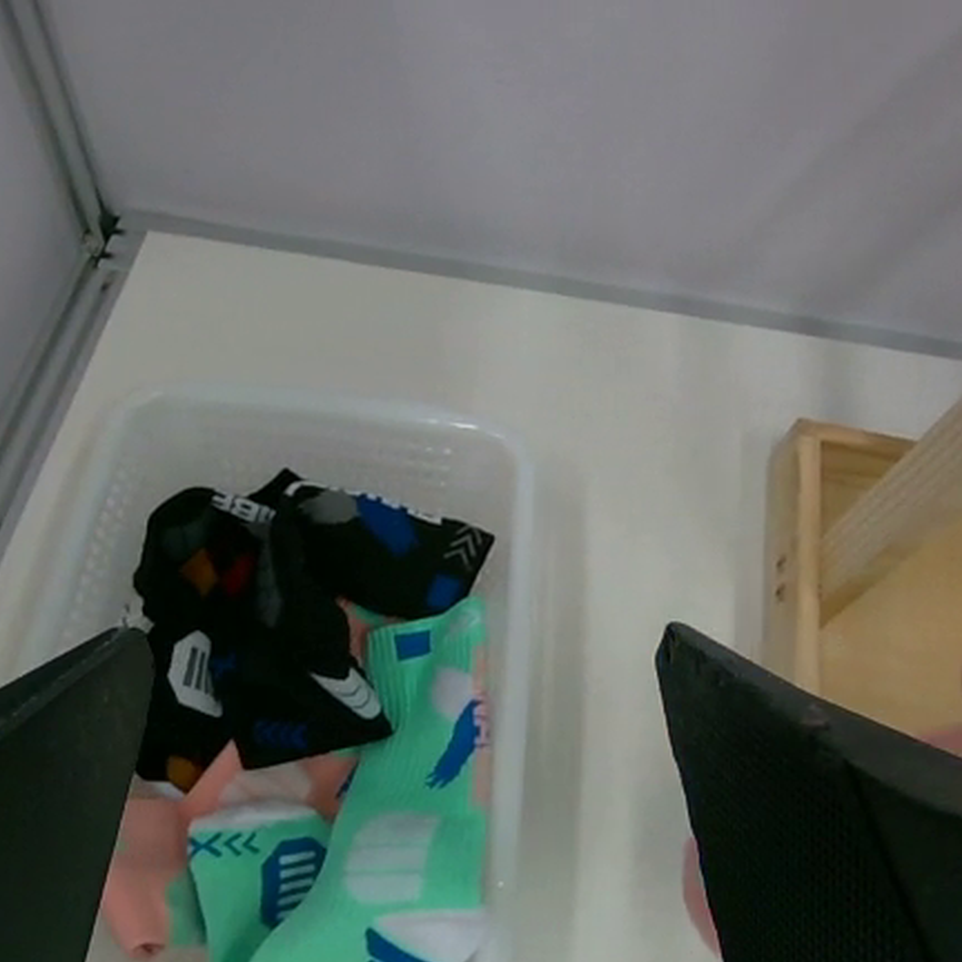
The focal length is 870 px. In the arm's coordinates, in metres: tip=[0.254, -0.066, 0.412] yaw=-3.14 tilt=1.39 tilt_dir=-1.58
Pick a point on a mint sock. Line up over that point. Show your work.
Mint sock: at (390, 914)
Where the gripper would land: (373, 887)
Offset right in the picture ≈ 0.008 m
Offset up in the picture ≈ -0.011 m
Picture right, in the arm's axes = (cos(yaw), sin(yaw)) = (cos(-3.14), sin(-3.14)) = (-1.000, -0.002)
Picture up, in the arm's axes = (-sin(yaw), cos(yaw)) = (0.002, -1.000)
Move = offset right × picture right + offset up × picture up = 0.008 × (-1.000, -0.002) + (-0.011) × (0.002, -1.000) = (-0.008, 0.011) m
Goal = tip + move = (0.254, -0.066) + (-0.008, 0.011) = (0.246, -0.055) m
Length of the move = √((-0.008)² + 0.011²) = 0.014 m
Lined up to begin with (within 0.02 m)? 0.014 < 0.02, so yes
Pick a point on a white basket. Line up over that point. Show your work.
White basket: at (228, 439)
Where the gripper would land: (373, 887)
Offset right in the picture ≈ -0.099 m
Offset up in the picture ≈ 0.275 m
Picture right, in the arm's axes = (cos(yaw), sin(yaw)) = (cos(-3.14), sin(-3.14)) = (-1.000, -0.002)
Picture up, in the arm's axes = (-sin(yaw), cos(yaw)) = (0.002, -1.000)
Move = offset right × picture right + offset up × picture up = -0.099 × (-1.000, -0.002) + 0.275 × (0.002, -1.000) = (0.100, -0.275) m
Goal = tip + move = (0.254, -0.066) + (0.100, -0.275) = (0.354, -0.341) m
Length of the move = √(0.100² + (-0.275)²) = 0.293 m
Lined up to begin with (within 0.02 m)? 0.293 ≥ 0.02, so no
